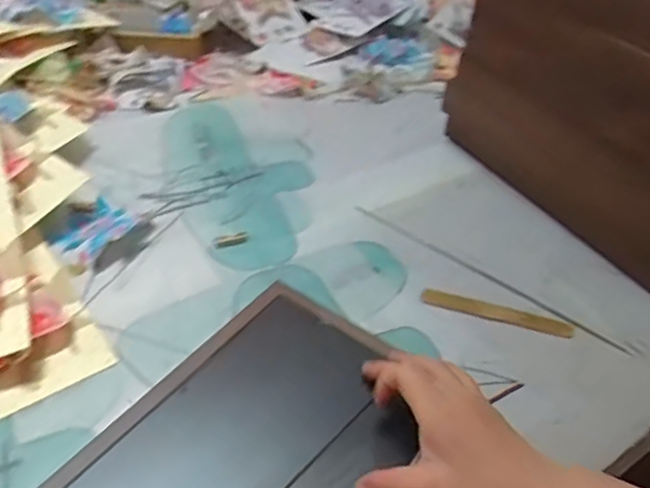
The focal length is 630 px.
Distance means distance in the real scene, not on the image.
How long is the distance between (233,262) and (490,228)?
28.2cm

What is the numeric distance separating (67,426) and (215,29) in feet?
2.46

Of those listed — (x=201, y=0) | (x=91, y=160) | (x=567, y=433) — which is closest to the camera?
(x=567, y=433)

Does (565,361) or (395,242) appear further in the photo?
(395,242)

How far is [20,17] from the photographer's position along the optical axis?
0.89 m

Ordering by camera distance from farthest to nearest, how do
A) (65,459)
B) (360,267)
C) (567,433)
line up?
(360,267) > (567,433) > (65,459)

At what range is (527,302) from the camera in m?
0.62

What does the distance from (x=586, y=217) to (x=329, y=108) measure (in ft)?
1.24

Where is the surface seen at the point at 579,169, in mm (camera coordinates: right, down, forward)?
(262, -77, 644)

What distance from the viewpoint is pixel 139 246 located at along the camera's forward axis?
0.66 meters

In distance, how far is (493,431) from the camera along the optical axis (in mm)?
408

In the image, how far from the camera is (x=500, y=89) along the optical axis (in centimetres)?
70.8

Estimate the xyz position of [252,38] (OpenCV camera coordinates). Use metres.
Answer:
(-0.122, -0.345, 1.053)

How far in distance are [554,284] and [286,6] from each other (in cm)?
74.3

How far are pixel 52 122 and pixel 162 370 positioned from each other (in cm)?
37.8

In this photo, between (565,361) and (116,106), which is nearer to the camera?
(565,361)

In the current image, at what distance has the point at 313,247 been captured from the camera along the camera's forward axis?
66.7cm

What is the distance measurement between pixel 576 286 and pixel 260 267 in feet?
1.04

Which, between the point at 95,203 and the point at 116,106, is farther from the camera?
the point at 116,106

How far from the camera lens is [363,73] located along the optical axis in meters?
0.97

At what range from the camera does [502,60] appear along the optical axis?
27.07 inches

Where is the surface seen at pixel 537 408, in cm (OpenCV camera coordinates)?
(18.3, 14.2, 53.8)

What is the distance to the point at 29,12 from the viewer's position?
2.951 feet
